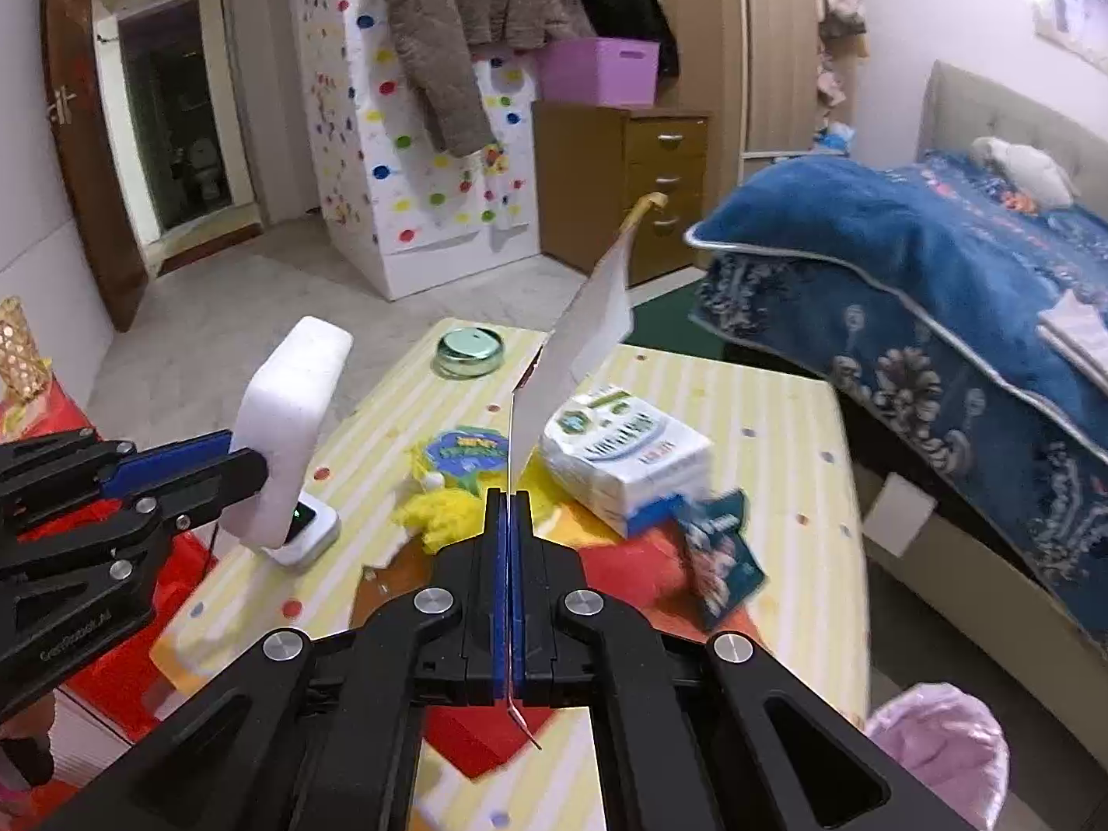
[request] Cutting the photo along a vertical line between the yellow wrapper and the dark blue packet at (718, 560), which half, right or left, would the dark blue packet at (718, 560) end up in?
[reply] Right.
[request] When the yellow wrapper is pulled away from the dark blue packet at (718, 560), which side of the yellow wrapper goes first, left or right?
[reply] Left.
